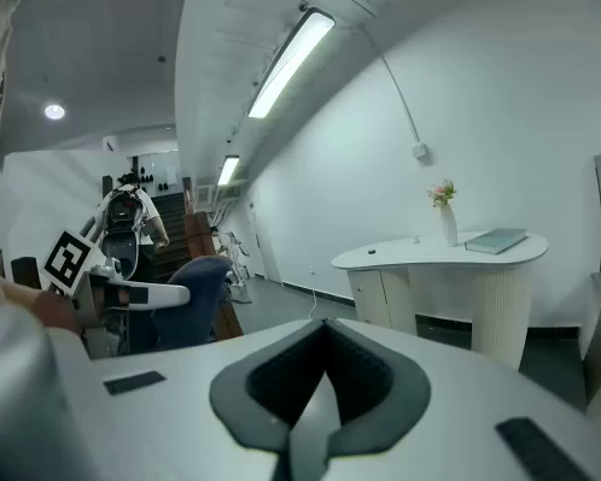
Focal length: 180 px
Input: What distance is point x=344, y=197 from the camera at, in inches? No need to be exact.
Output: roughly 67 in
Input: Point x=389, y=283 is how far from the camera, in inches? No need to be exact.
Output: roughly 38 in
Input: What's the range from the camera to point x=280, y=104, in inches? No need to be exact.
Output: roughly 80 in
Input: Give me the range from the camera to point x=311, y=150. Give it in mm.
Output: roughly 1926 mm
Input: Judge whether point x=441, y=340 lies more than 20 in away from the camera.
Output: yes
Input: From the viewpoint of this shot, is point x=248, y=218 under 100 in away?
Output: no
